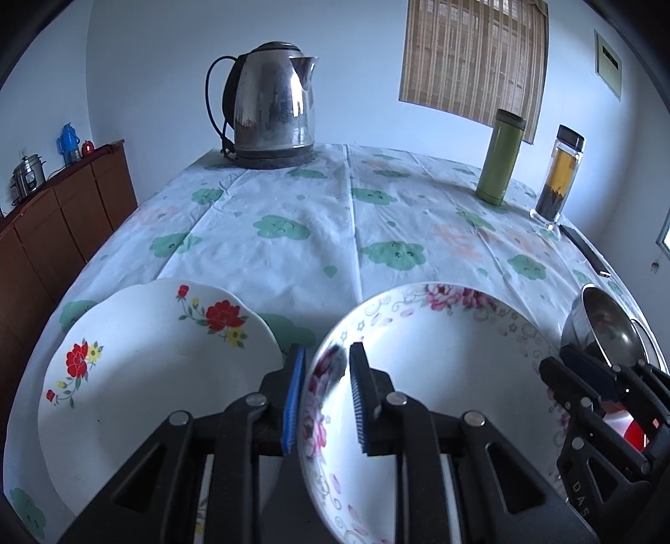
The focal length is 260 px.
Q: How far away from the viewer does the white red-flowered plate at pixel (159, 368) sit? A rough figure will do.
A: ~13 centimeters
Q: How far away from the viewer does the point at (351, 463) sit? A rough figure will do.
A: ~10 centimeters
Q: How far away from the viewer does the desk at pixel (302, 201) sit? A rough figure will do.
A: ~31 centimeters
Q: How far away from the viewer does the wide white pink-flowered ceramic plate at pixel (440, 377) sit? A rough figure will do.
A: ~14 centimeters
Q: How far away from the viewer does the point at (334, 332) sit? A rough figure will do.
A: ~12 centimeters
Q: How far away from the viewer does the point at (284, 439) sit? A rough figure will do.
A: ~7 centimeters
